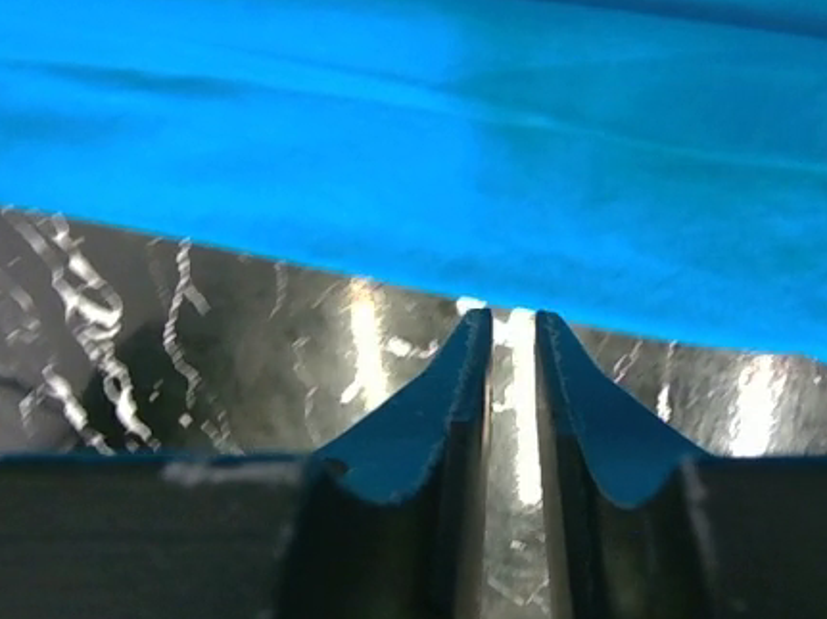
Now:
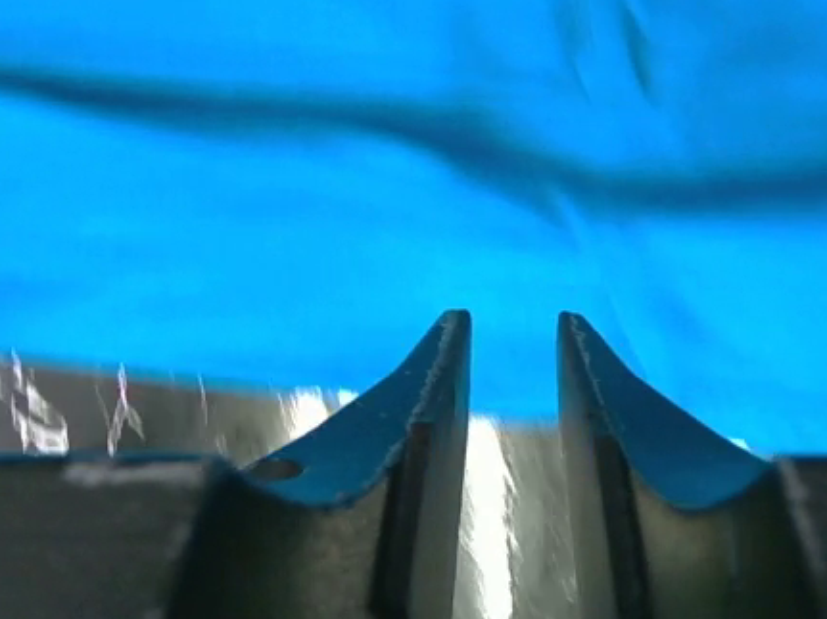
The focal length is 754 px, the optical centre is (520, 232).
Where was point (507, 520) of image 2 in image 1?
hidden
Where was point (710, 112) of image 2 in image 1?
out of view
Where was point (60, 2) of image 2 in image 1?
out of view
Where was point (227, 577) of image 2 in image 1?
on the gripper
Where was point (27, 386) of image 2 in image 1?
[71, 246]
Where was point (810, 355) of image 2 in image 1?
out of view
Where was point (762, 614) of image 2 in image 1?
on the gripper
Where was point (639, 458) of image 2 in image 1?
on the gripper
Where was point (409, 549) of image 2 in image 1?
on the gripper
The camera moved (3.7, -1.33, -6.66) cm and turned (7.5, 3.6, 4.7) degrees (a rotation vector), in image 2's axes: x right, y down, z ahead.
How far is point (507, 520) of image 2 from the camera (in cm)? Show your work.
Match in image 1: hidden, so can't triangulate
Depth ≈ 27.9 cm
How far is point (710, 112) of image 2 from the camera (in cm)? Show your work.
Match in image 1: out of view, so can't triangulate
Depth ≈ 19.0 cm
